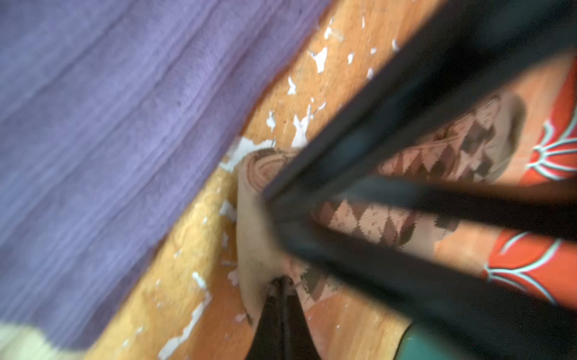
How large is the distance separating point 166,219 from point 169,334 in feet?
0.185

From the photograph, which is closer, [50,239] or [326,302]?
[50,239]

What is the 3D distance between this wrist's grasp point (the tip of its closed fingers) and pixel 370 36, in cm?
12.5

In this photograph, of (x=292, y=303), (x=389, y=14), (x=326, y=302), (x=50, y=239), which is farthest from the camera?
(x=326, y=302)

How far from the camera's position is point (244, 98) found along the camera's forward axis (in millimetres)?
70

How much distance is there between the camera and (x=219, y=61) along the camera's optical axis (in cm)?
6.1

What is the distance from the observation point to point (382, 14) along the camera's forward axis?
10.3cm

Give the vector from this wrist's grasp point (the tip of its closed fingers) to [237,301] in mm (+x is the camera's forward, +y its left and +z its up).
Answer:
(7, 21, -9)

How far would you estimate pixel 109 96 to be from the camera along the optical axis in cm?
5.0

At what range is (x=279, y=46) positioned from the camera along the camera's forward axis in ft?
0.226

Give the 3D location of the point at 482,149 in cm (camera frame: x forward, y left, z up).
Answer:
(17.2, -17.0, 2.0)

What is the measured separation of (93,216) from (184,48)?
1.95 inches

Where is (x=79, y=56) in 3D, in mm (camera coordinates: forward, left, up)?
(46, 46, 25)

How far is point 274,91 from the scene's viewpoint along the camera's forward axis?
84 millimetres

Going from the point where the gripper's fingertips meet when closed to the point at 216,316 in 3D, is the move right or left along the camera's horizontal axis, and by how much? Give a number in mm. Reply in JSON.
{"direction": "left", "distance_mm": 31}

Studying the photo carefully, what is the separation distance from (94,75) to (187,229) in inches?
2.10

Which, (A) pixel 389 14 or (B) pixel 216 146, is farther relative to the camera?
(A) pixel 389 14

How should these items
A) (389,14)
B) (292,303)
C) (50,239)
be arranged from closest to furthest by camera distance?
(50,239)
(292,303)
(389,14)

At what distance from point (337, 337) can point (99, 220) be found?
182mm

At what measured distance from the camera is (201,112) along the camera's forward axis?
63 mm

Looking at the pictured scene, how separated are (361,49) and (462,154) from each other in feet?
0.405

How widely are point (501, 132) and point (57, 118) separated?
0.922ft

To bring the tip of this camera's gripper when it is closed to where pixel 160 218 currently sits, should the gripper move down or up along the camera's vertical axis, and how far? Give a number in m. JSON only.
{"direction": "up", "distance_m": 0.038}

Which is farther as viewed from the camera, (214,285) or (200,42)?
(214,285)

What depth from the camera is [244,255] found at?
0.291ft

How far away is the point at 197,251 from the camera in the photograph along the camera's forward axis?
0.083 metres

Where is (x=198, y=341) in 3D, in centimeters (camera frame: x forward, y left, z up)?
(9.5, 4.0, -7.4)
